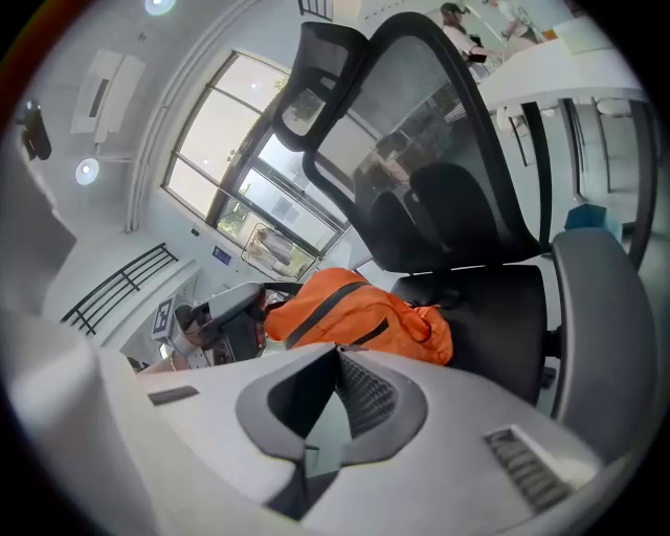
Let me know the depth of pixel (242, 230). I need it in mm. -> 3154 millimeters
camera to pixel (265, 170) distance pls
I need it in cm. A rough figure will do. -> 264 centimeters
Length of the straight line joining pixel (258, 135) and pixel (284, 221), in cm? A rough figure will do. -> 173 centimeters
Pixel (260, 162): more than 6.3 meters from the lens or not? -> No
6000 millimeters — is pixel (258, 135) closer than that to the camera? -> Yes
